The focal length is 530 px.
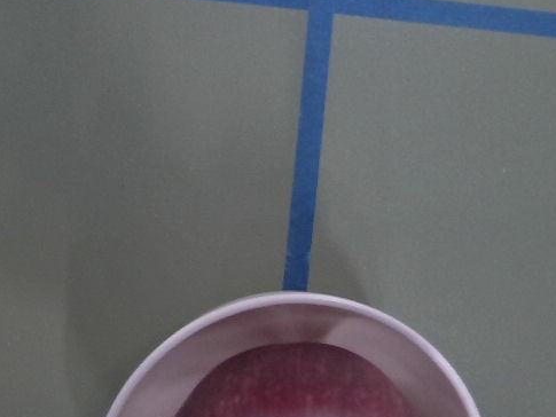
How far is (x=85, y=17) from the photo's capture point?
0.197 metres

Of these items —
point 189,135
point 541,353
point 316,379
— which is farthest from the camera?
point 541,353

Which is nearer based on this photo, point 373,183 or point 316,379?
point 316,379

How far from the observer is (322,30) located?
20.6 cm

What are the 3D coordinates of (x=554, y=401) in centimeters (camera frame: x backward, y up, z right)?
(-22.8, -8.0, 11.4)

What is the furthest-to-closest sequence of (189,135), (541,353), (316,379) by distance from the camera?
1. (541,353)
2. (189,135)
3. (316,379)

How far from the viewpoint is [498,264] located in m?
0.221

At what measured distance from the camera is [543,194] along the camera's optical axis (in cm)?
22.1

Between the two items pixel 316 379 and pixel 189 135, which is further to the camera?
pixel 189 135

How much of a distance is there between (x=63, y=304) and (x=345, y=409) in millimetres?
115

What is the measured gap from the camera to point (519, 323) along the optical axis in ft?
0.734

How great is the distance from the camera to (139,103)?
0.660 feet

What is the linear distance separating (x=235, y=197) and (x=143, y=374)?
0.074m

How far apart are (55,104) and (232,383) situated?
122 mm

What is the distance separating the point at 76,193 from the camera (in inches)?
7.91

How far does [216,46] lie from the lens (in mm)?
203

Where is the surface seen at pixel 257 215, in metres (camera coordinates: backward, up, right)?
(-0.209, -0.003, -0.008)

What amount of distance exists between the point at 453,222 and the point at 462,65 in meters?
0.063

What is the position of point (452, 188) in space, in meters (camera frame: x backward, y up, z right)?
(-0.217, 0.008, 0.070)

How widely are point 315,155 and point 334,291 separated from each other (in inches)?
2.16

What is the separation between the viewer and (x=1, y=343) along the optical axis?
20.1cm

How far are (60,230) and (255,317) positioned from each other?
0.083m

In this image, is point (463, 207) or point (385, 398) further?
point (463, 207)
